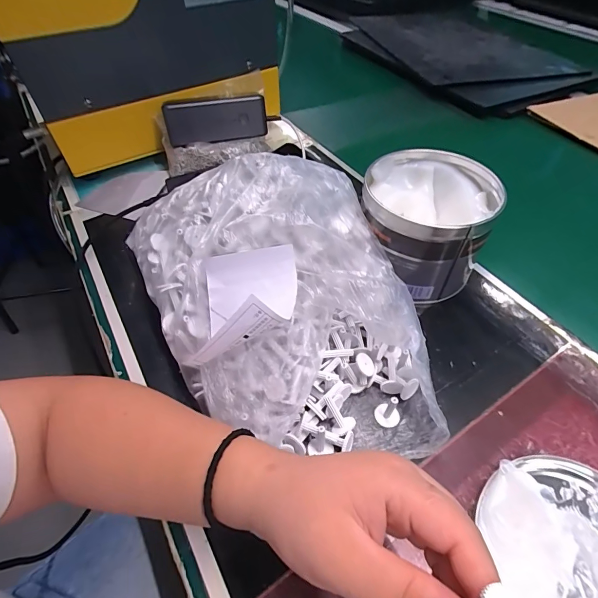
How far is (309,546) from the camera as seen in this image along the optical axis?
0.15 m

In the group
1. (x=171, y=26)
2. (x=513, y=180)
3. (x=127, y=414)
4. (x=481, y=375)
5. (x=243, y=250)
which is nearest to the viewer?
(x=127, y=414)

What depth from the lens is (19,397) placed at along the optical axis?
24.7 centimetres

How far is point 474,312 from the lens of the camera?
37.6cm

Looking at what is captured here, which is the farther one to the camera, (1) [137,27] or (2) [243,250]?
(1) [137,27]

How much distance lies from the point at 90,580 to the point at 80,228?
0.39m

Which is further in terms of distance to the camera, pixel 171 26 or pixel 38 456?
pixel 171 26

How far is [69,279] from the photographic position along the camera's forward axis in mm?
1585

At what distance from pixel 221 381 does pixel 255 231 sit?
0.13m

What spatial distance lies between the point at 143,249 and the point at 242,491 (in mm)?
242

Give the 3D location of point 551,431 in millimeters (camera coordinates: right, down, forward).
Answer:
(204, 107, 295)

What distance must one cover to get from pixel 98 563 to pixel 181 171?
17.52 inches

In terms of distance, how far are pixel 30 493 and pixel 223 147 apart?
1.317 ft

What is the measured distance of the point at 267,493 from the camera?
17.8cm

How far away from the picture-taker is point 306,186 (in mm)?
310

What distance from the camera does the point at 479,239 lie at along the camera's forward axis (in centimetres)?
32.3

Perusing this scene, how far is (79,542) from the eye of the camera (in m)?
0.40

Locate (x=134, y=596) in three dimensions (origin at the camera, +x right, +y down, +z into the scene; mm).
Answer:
(-161, 291, 356)

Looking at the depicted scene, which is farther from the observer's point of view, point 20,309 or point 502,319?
point 20,309

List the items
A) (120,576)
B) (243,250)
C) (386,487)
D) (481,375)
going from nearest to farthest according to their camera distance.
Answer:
(386,487)
(243,250)
(481,375)
(120,576)

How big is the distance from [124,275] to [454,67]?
0.79 metres

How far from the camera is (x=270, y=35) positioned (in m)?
0.60

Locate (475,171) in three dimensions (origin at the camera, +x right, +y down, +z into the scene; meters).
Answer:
(0.180, -0.131, 0.373)
